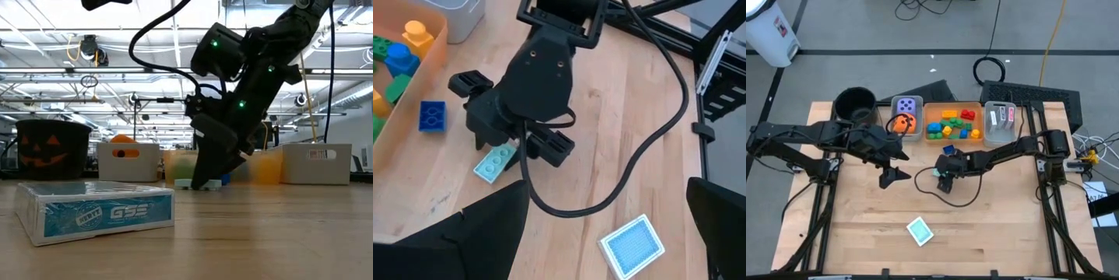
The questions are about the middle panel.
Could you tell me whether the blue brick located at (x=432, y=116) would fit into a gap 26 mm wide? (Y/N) N.
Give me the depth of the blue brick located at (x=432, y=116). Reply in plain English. Depth: 359 mm.
